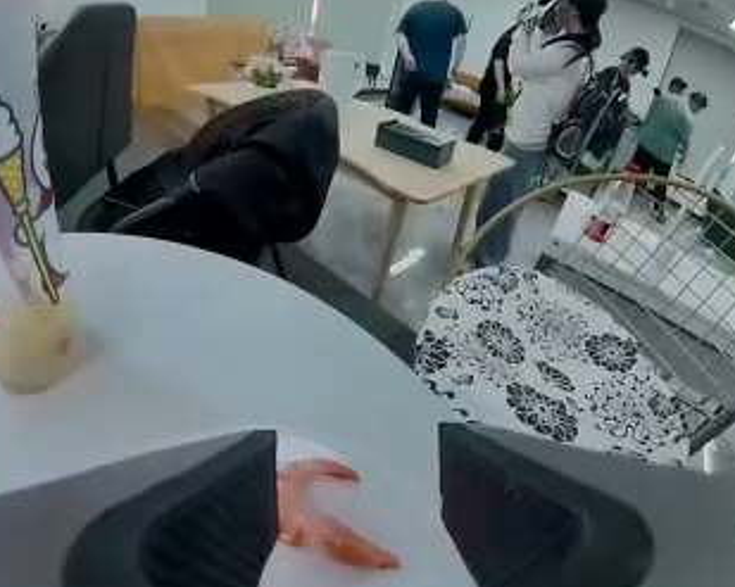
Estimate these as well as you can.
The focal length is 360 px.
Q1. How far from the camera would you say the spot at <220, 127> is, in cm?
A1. 73.9 centimetres

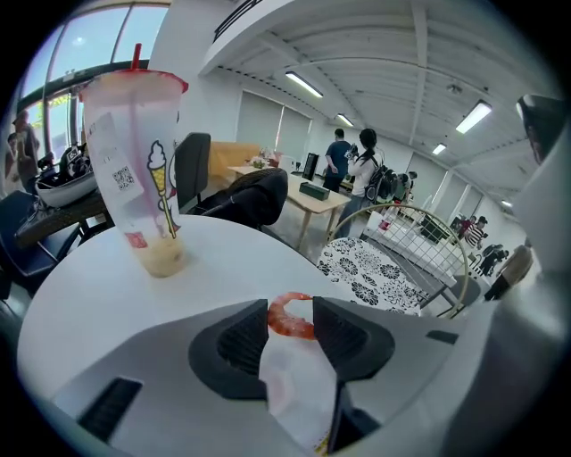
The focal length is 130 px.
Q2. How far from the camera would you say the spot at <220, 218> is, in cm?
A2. 40.5 centimetres

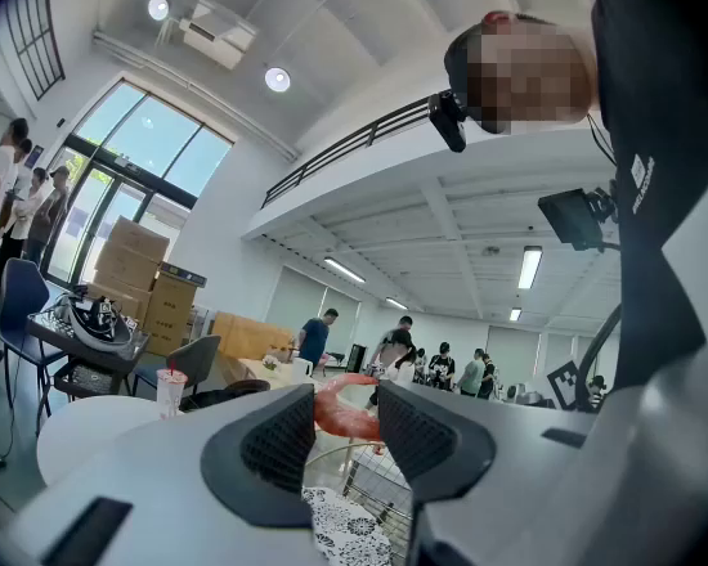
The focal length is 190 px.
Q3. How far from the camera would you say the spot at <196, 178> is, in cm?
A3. 306.0 centimetres

